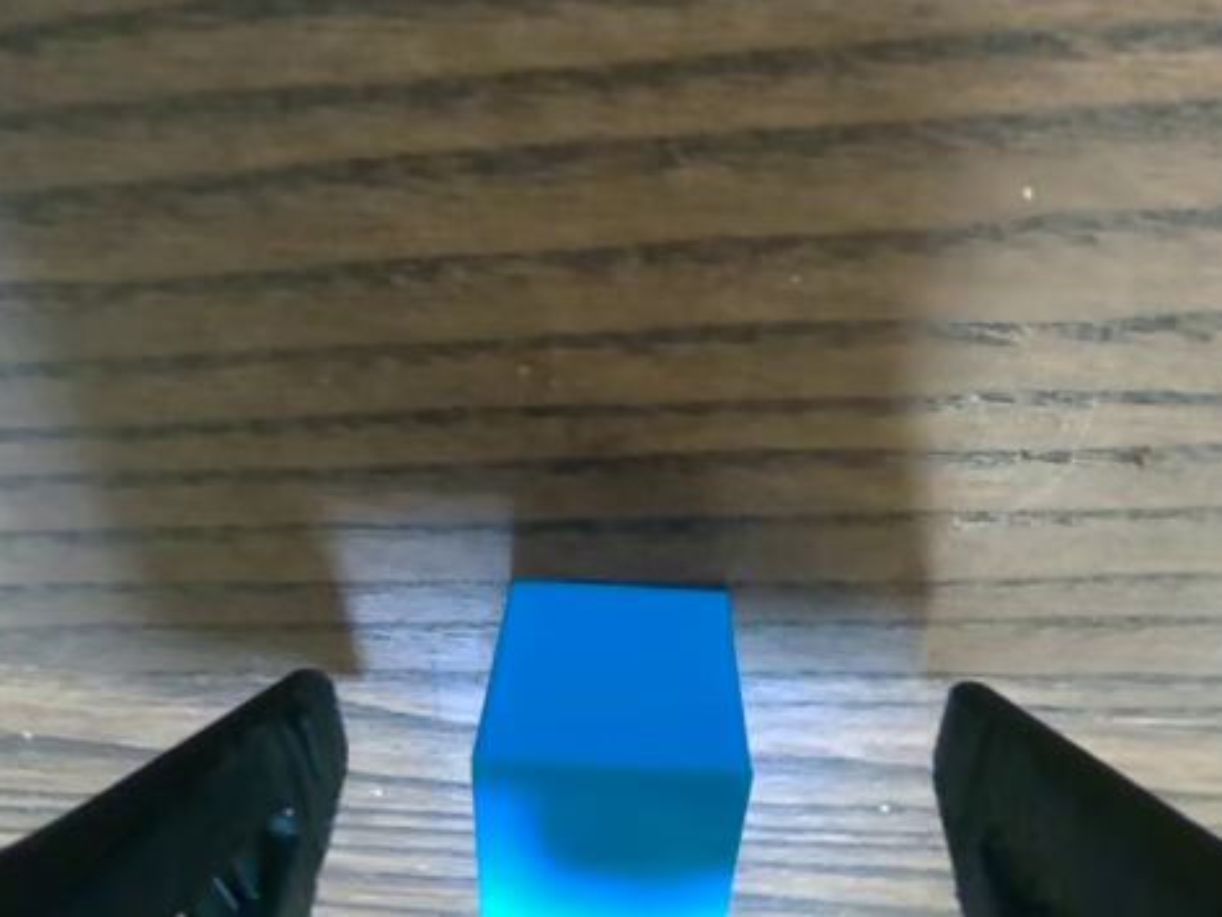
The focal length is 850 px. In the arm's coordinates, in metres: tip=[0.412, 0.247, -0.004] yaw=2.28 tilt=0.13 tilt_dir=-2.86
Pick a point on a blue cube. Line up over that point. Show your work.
Blue cube: pixel (616, 737)
Where the gripper would land: (642, 714)
Error right in the picture ≈ -0.002 m
Error up in the picture ≈ 0.011 m, ignoring height (the point only appears below the landing spot because of the viewpoint)
Picture right, in the arm's axes = (cos(yaw), sin(yaw)) = (cos(2.28), sin(2.28)) = (-0.651, 0.759)
Picture up, in the arm's axes = (-sin(yaw), cos(yaw)) = (-0.759, -0.651)
Move = error right × picture right + error up × picture up = -0.002 × (-0.651, 0.759) + 0.011 × (-0.759, -0.651) = (-0.007, -0.009) m
Target = tip + move = (0.412, 0.247) + (-0.007, -0.009) = (0.405, 0.238) m
Length of the move = √((-0.007)² + (-0.009)²) = 0.011 m
Lined up before the move (within 0.02 m)? 0.011 < 0.02, so yes
